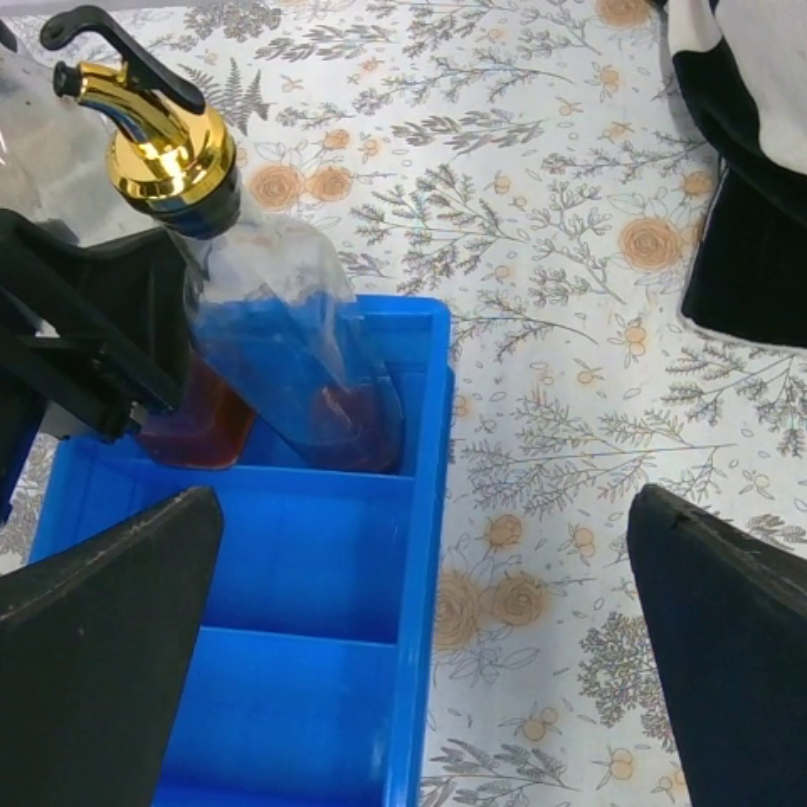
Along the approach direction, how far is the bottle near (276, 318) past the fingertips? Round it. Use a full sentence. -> The remaining forward travel before the fingers are even with the bottle near (276, 318) is 10 cm.
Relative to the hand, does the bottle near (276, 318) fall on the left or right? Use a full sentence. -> Relative to my fingers, the bottle near (276, 318) is on my left.
